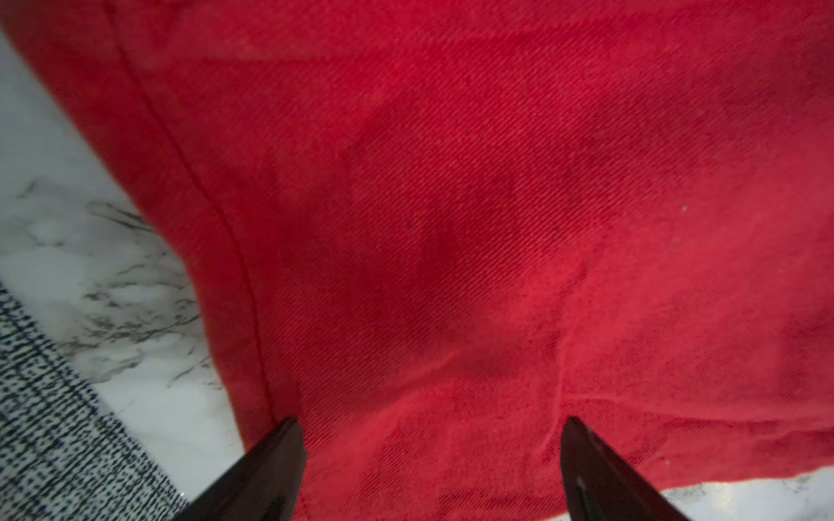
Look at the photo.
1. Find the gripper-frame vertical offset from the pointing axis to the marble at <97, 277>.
0.043 meters up
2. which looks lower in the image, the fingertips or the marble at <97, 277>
the fingertips
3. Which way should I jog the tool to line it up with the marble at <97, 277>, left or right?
left
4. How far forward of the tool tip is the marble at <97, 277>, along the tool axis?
0.020 meters
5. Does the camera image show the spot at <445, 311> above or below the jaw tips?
above
